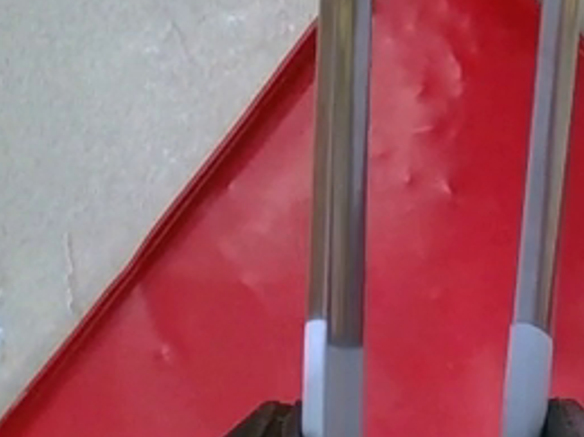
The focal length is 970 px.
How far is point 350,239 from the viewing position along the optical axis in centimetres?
13.9

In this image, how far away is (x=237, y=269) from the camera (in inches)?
10.06

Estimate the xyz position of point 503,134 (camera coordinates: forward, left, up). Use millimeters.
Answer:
(225, -50, 20)

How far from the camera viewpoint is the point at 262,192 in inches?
9.75

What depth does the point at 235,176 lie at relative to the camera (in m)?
0.249

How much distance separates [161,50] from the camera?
0.806 ft

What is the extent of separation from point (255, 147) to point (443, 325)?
6.4 centimetres

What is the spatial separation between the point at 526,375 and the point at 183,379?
0.157 m

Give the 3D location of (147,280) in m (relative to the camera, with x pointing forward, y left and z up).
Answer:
(0.264, 0.036, -0.016)

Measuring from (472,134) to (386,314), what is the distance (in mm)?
52

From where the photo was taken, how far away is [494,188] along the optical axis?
0.751ft

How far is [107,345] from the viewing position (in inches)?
10.76

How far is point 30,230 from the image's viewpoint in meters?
0.270

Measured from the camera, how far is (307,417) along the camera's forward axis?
129 millimetres

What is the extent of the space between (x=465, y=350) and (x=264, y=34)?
3.60 inches

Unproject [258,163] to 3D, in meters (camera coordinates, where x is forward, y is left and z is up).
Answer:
(0.246, 0.007, 0.013)

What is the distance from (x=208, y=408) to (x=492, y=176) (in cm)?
10.2

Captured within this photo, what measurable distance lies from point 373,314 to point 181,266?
5.1 cm
